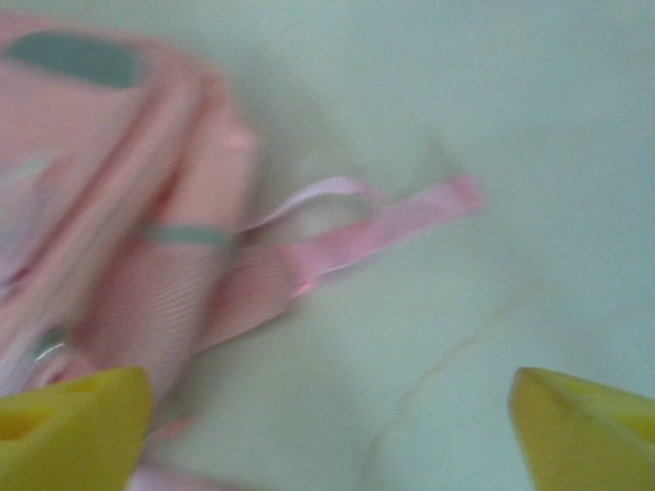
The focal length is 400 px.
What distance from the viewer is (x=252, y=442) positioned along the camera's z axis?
0.227m

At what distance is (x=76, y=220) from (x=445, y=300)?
0.211 meters

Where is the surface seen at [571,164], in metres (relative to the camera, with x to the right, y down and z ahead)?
(0.172, -0.055, 0.276)

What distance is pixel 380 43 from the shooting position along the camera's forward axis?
32.2cm

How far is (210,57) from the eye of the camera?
12.85 inches

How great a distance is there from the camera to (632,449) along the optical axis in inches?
2.40

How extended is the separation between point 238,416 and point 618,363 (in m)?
0.222

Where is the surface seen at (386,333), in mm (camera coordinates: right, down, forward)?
(38, 55, 243)

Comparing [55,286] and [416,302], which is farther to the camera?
[416,302]

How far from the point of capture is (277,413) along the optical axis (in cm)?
23.1

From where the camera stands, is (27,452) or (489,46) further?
(489,46)

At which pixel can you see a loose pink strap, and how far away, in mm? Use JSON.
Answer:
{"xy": [389, 226], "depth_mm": 267}

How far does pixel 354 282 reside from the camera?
255 mm

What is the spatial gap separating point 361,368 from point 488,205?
0.450 feet

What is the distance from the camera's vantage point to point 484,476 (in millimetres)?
214

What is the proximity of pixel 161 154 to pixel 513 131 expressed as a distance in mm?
238

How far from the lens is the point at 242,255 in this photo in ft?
0.800

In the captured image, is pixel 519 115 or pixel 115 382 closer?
pixel 115 382
